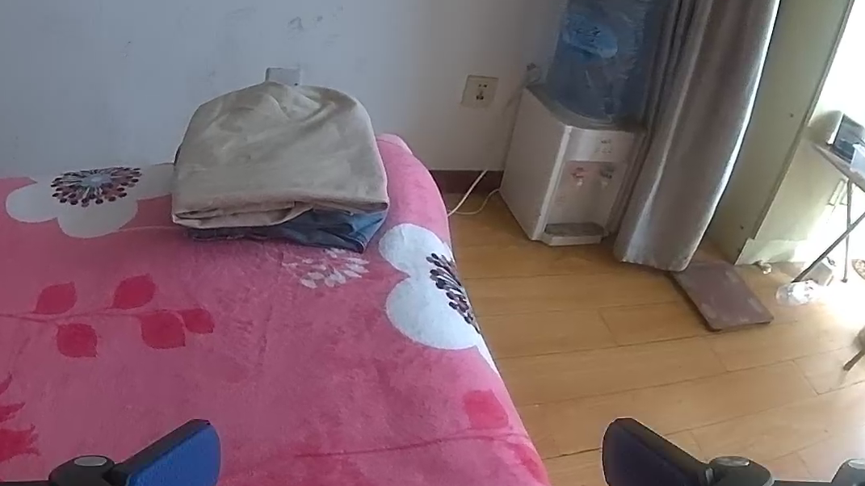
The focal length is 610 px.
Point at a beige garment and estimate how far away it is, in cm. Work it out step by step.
Location: (267, 152)
Endpoints: (175, 165), (375, 140)
Size in the image = √((375 - 175)² + (165 - 140)²) = 202 px
Physical size ≈ 22.1 cm
Depth = focal length × physical size / size in the image = 610 × 22.1 / 202 = 66.7 cm
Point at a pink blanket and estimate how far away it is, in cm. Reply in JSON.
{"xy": [380, 458], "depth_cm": 45.6}
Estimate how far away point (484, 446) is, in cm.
49.0
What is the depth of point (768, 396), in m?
1.328
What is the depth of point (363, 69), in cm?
145.8
